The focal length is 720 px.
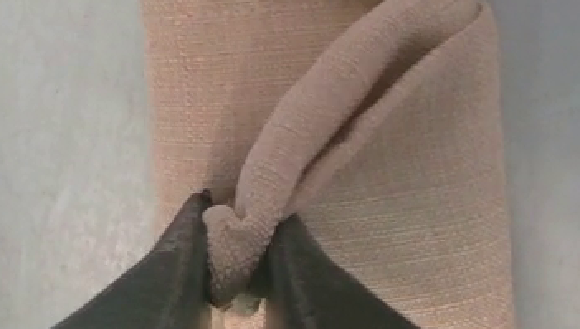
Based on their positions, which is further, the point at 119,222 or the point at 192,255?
the point at 119,222

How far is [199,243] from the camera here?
118mm

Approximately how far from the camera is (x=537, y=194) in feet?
0.56

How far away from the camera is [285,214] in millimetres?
147

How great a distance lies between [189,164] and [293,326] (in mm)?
94

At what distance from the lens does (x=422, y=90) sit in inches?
6.02

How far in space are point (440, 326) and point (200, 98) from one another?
3.09 inches

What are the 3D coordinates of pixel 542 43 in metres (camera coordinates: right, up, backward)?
(0.056, 0.027, -0.161)

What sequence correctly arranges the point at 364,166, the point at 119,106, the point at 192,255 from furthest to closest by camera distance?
the point at 119,106 → the point at 364,166 → the point at 192,255

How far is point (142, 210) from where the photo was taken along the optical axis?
0.607ft

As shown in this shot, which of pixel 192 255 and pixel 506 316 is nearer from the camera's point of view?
pixel 192 255

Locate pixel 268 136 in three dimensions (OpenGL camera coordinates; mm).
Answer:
(-5, 6, -149)

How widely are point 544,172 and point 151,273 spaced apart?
0.10 metres

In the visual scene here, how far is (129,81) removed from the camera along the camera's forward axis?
0.575 ft

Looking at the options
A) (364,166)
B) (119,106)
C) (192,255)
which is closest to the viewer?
(192,255)

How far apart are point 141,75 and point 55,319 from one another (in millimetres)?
76

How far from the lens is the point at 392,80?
15.4cm

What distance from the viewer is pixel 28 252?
19.3 centimetres

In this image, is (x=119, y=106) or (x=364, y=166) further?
(x=119, y=106)

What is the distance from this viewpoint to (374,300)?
0.10 metres

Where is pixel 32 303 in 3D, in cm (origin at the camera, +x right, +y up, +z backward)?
(-7.3, -3.9, -19.7)

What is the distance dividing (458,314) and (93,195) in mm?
96
